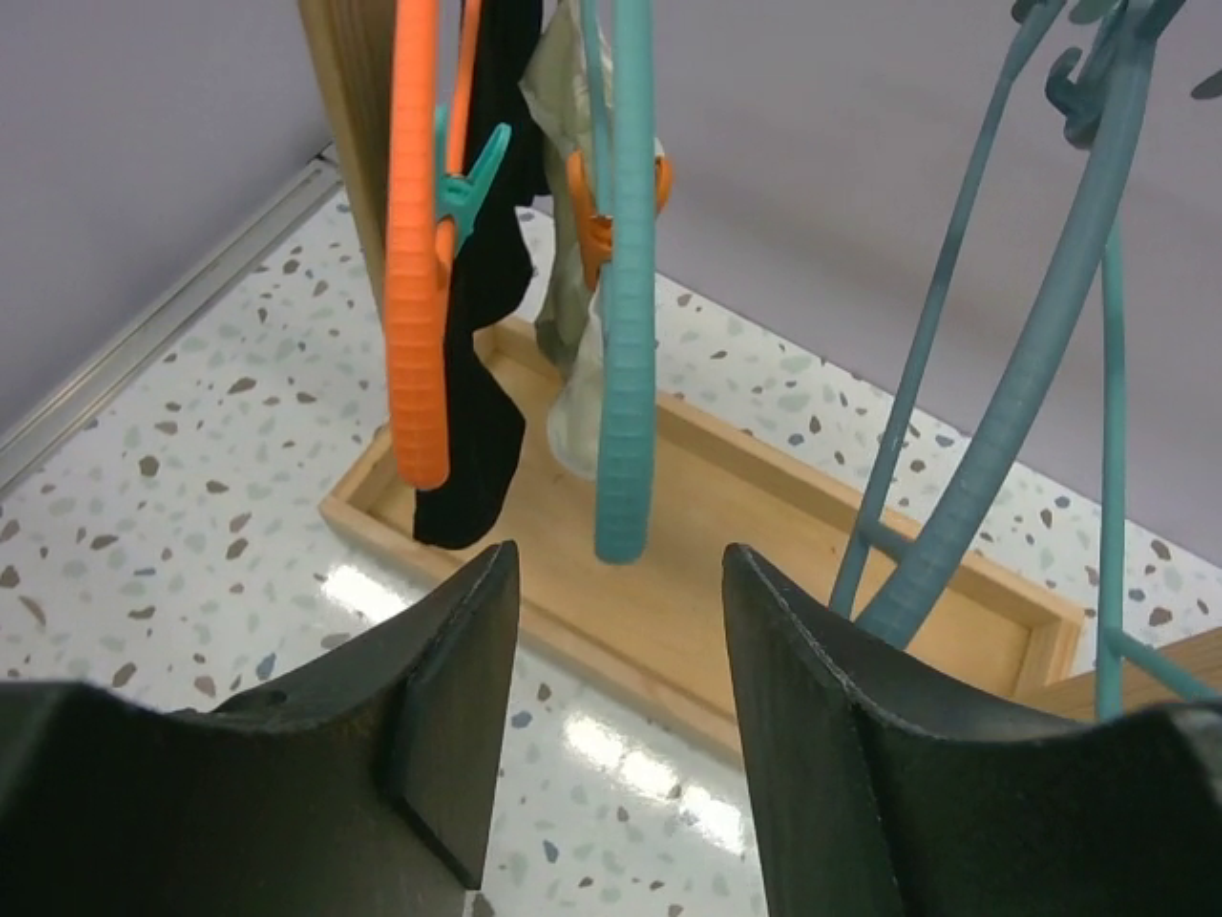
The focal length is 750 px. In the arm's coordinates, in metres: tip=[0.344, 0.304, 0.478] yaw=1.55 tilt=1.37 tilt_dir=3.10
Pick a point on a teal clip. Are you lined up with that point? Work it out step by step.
Teal clip: pixel (461, 191)
Where the gripper would land if lowered vertically: (567, 791)
Offset right in the picture ≈ -0.051 m
Offset up in the picture ≈ 0.148 m
Picture right, in the arm's axes = (cos(yaw), sin(yaw)) = (cos(1.55), sin(1.55)) = (0.021, 1.000)
Picture up, in the arm's axes = (-sin(yaw), cos(yaw)) = (-1.000, 0.021)
Move = offset right * picture right + offset up * picture up = -0.051 * (0.021, 1.000) + 0.148 * (-1.000, 0.021) = (-0.149, -0.048) m
Target = tip + move = (0.344, 0.304) + (-0.149, -0.048) = (0.195, 0.256) m
Length of the move = sqrt((-0.149)^2 + (-0.048)^2) = 0.157 m
Lined up (within 0.02 m)? 0.157 >= 0.02, so no
